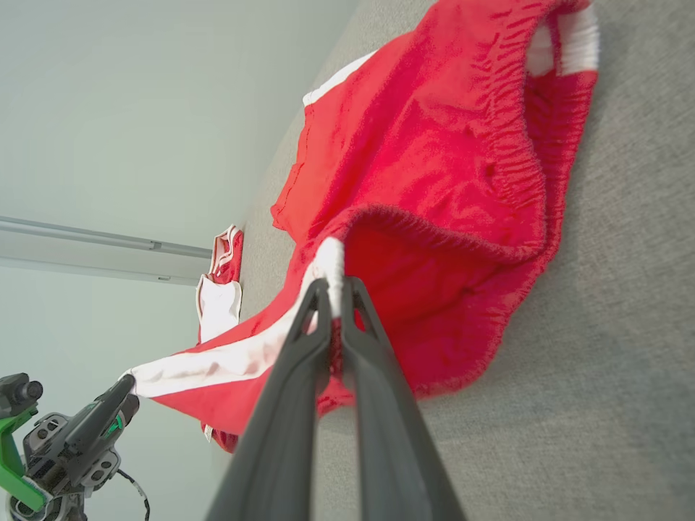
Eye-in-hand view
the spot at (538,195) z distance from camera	5.5 inches
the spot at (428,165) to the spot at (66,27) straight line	28.7 inches
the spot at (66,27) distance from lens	21.8 inches
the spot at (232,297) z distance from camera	20.3 inches
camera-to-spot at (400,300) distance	6.1 inches
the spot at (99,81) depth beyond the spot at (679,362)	21.4 inches
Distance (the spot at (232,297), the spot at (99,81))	20.7 inches
